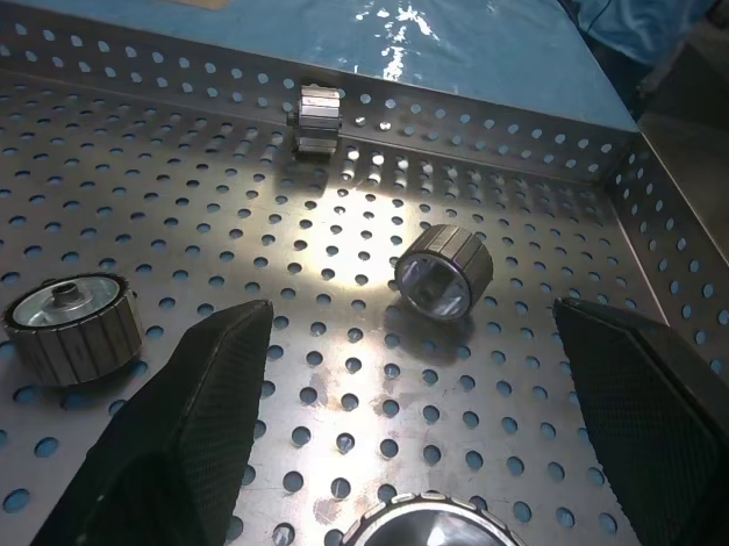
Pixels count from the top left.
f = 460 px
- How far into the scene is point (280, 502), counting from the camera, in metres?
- The depth is 0.140 m.
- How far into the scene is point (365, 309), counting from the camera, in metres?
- The depth is 0.198 m.
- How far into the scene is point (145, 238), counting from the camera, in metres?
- The depth is 0.202 m.
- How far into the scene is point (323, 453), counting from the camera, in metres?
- The depth is 0.153 m.
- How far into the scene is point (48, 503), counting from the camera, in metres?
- The depth is 0.129 m.
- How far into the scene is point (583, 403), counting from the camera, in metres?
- The depth is 0.089 m.
